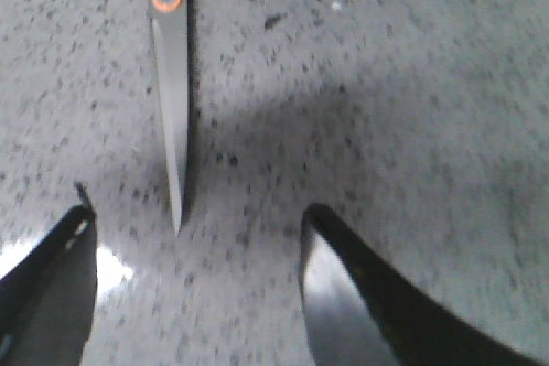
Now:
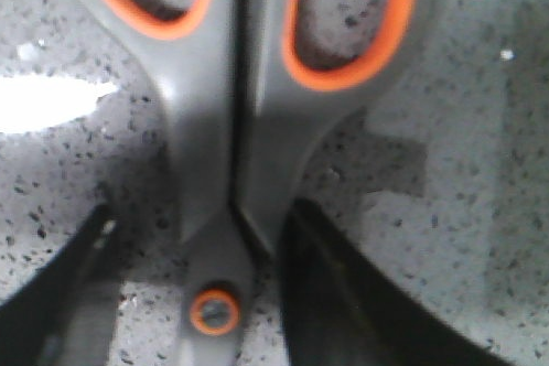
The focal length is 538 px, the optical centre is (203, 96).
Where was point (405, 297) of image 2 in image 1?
on the gripper
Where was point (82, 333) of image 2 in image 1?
on the gripper
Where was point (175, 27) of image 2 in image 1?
out of view
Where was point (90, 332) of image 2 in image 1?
on the gripper
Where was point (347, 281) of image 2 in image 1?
on the gripper
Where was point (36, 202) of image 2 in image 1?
out of view
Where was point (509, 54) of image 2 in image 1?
out of view
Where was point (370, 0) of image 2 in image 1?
out of view
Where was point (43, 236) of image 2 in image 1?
out of view
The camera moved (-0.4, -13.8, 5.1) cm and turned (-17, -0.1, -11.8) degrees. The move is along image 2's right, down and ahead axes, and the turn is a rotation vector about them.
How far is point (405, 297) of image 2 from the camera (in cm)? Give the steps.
Same point in image 1: it moves with the camera, so can't triangulate
Depth ~ 8.1 cm
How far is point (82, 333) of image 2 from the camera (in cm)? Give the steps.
Same point in image 1: it moves with the camera, so can't triangulate
Depth ~ 8.3 cm
